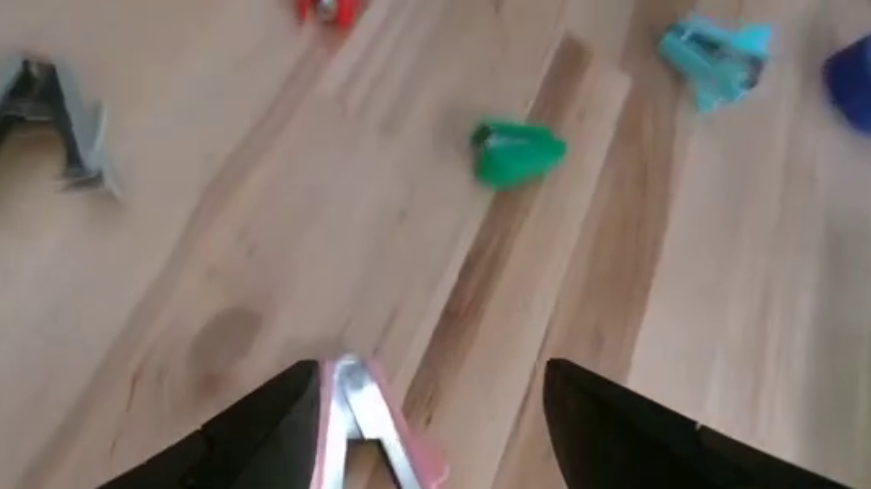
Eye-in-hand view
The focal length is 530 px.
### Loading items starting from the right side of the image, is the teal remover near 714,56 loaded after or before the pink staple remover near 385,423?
before

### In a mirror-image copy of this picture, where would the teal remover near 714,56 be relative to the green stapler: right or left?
left

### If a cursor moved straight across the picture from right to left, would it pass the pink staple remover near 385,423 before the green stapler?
no

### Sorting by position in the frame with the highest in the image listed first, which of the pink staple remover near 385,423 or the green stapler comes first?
the green stapler

